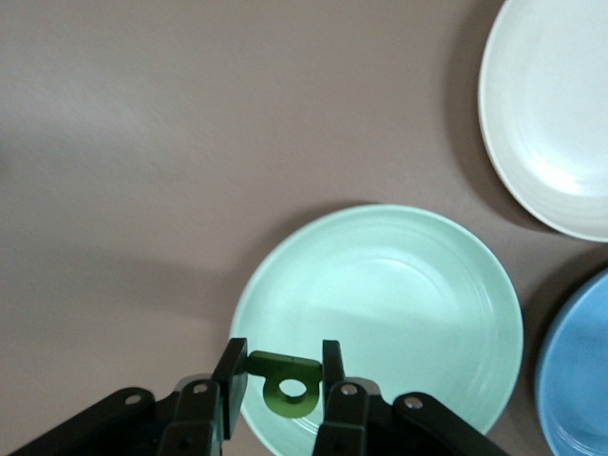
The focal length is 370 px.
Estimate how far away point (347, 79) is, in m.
0.245
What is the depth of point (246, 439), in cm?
27.2
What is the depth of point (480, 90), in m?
0.231
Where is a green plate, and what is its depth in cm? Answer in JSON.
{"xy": [395, 282], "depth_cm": 26.0}
